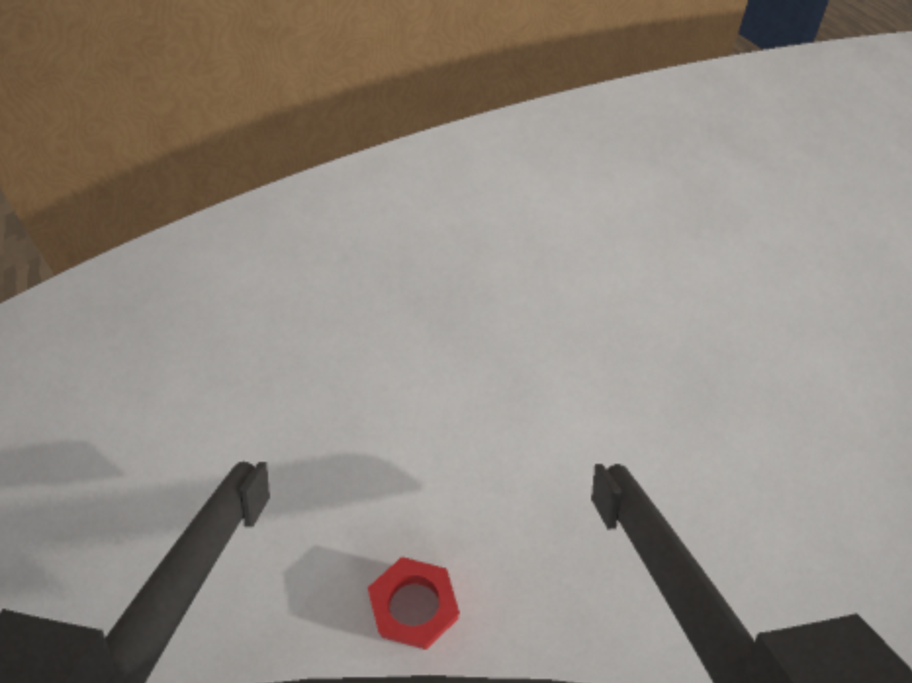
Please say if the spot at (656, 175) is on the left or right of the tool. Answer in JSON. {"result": "right"}
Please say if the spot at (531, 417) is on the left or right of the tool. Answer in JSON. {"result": "right"}
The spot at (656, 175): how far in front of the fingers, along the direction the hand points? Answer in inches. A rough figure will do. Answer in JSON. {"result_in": 5}
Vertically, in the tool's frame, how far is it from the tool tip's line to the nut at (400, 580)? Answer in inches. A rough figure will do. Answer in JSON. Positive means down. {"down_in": 1}
